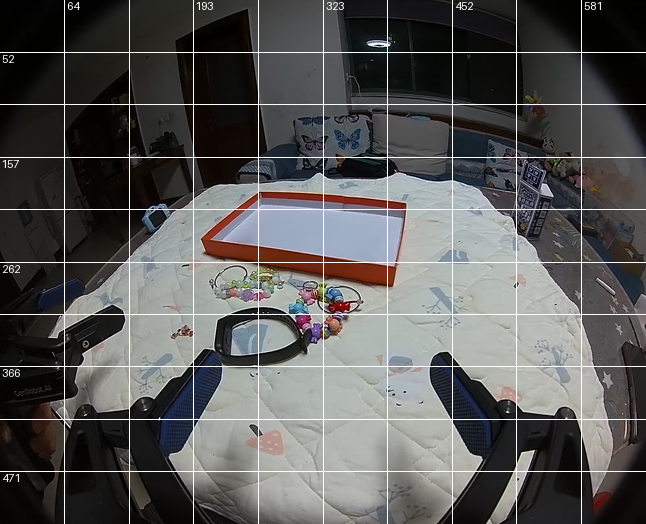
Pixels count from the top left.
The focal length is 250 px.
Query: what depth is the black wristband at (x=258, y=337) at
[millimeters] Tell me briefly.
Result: About 246 mm from the camera.
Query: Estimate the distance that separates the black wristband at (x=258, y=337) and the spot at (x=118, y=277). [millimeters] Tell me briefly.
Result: ~367 mm
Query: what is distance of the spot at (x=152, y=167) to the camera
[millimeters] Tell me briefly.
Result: Approximately 1805 mm.
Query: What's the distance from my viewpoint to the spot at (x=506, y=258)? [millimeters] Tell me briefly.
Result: Close to 298 mm.
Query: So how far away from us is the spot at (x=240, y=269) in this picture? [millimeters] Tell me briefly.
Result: It's about 340 mm away.
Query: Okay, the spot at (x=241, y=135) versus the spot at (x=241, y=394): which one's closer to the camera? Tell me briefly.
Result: The nearer one is the spot at (x=241, y=394).
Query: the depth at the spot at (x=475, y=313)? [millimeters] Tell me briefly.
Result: Depth: 237 mm.
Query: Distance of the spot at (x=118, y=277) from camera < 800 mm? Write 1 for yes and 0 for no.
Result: 1
